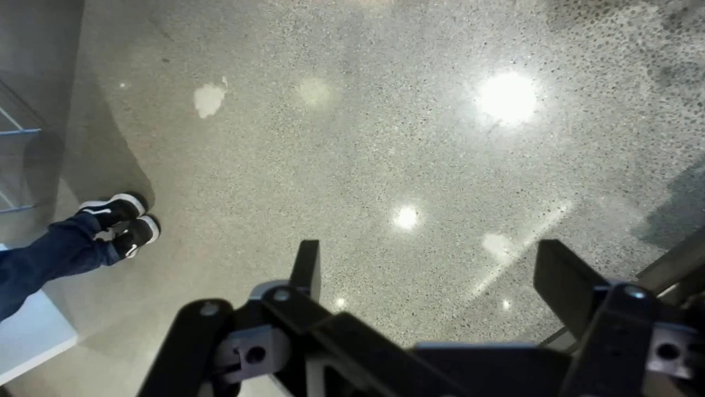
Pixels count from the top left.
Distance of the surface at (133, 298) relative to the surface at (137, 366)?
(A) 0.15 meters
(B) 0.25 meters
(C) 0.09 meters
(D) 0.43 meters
D

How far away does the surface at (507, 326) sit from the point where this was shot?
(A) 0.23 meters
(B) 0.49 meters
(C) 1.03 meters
C

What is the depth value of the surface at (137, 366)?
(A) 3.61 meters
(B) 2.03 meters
B

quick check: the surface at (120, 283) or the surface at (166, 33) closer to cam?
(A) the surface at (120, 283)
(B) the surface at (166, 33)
B

